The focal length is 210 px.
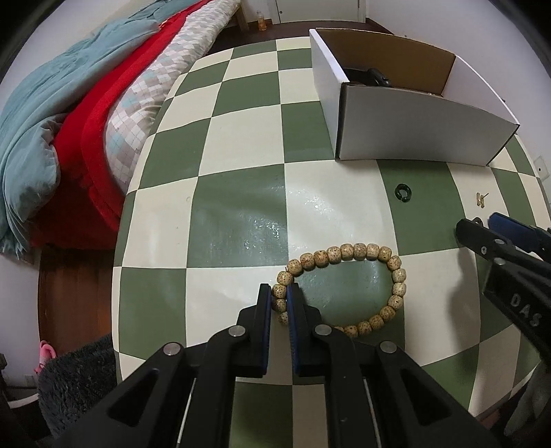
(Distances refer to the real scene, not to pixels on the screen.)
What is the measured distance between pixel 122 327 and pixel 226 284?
11.2cm

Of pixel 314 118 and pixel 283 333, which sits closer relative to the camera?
pixel 283 333

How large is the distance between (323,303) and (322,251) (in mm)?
33

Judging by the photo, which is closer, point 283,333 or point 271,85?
point 283,333

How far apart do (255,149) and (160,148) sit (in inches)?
4.44

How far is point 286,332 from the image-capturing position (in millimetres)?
119

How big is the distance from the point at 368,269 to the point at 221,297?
0.097 metres

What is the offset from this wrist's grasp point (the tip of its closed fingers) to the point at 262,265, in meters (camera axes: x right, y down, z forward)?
(-0.009, -0.014, 0.005)

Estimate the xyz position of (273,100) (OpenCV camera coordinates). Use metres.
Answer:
(-0.004, -0.138, 0.187)

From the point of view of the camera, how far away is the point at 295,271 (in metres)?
0.126

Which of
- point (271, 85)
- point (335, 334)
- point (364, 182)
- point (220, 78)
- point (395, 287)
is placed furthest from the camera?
point (220, 78)

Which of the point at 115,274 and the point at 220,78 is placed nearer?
the point at 115,274

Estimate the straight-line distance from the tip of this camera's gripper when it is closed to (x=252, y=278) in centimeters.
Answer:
1.7

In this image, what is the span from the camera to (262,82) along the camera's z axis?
0.661ft

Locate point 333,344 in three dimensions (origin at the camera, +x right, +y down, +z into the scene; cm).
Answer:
(2.0, 3.9, 6.6)

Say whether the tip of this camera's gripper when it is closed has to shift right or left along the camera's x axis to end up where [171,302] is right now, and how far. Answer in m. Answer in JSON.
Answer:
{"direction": "left", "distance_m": 0.078}

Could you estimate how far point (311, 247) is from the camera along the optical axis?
134 mm

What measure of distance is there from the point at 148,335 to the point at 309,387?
0.124 m

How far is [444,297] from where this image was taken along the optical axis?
0.107 metres

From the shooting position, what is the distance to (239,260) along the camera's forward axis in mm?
138

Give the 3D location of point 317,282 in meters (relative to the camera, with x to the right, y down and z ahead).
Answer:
(0.025, 0.030, 0.126)

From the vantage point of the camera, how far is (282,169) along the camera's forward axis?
156 millimetres

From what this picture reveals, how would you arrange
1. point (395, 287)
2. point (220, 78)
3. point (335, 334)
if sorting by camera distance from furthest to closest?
point (220, 78)
point (395, 287)
point (335, 334)

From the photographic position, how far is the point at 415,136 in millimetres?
116

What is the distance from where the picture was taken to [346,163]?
150 mm

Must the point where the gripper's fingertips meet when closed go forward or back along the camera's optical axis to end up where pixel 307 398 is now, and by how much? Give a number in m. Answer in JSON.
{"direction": "back", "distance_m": 0.027}

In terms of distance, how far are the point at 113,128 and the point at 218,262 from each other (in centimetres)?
27.5
